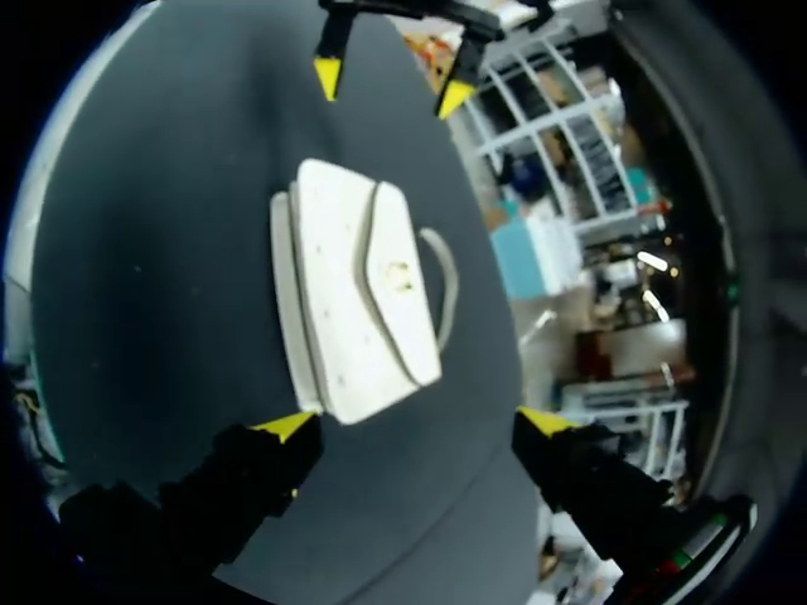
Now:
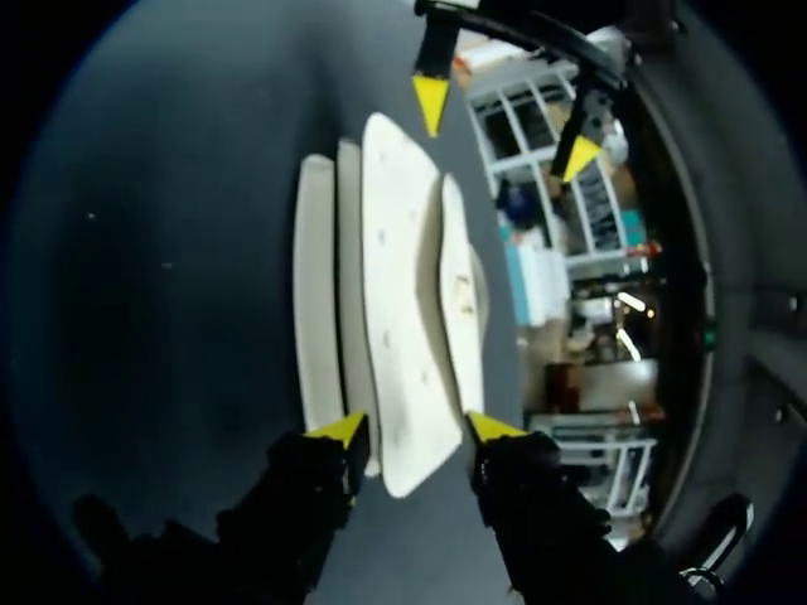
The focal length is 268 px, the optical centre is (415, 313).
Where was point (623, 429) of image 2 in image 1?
[655, 392]
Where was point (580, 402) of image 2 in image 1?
[613, 369]
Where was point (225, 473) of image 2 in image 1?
[238, 419]
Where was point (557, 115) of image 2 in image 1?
[549, 83]
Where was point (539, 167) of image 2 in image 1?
[538, 136]
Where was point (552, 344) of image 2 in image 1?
[580, 313]
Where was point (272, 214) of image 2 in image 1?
[256, 245]
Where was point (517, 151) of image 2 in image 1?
[515, 124]
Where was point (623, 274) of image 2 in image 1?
[639, 233]
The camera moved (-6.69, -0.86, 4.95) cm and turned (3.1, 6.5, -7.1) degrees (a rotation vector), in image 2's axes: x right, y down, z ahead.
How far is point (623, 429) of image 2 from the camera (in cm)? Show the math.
Same point in image 1: (655, 392)
Lens distortion: too large to triangulate
Depth ≈ 211.7 cm
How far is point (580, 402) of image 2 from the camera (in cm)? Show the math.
Same point in image 1: (613, 369)
Lens distortion: too large to triangulate
Depth ≈ 385.9 cm
